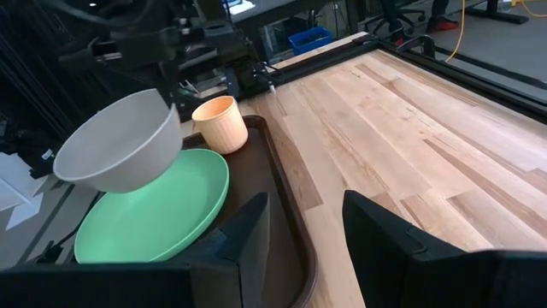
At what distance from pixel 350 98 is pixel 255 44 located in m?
0.639

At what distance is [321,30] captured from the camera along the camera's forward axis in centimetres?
335.3

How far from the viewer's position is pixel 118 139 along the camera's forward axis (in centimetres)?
41.4

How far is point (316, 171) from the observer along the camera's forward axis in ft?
1.440

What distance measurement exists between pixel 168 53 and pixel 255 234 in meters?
0.252

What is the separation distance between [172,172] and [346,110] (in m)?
0.363

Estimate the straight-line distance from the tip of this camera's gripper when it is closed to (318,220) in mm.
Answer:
266

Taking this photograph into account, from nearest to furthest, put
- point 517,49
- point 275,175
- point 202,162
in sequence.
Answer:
1. point 275,175
2. point 202,162
3. point 517,49

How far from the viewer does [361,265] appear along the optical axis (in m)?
0.084

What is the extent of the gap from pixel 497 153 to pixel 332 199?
22.4 cm

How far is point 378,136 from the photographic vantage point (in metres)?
0.462

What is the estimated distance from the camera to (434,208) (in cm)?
32.6

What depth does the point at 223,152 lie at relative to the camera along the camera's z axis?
541mm

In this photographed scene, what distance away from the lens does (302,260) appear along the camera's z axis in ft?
1.046

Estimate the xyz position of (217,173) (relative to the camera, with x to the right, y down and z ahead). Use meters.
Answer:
(-0.106, 0.032, 0.473)

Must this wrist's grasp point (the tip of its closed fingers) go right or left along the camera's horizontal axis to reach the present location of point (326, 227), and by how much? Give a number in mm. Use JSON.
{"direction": "right", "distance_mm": 48}

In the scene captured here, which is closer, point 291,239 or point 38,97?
point 291,239

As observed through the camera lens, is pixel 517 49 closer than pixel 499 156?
No

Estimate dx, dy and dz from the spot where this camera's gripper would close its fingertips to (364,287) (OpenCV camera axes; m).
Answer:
(0.015, 0.022, -0.026)

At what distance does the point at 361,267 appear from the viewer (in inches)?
3.30

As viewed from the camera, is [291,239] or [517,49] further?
[517,49]

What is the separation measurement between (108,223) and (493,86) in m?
0.666

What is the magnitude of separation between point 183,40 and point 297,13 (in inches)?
34.06

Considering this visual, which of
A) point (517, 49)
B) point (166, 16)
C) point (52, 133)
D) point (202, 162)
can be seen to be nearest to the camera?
point (166, 16)

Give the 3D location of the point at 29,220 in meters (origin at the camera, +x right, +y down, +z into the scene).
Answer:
(-2.250, 0.589, 2.455)

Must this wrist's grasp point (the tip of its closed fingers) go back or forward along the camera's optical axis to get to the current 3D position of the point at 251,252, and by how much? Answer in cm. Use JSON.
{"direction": "back", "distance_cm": 4.0}

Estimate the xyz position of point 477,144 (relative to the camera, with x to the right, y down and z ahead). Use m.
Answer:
(0.276, -0.015, 0.383)
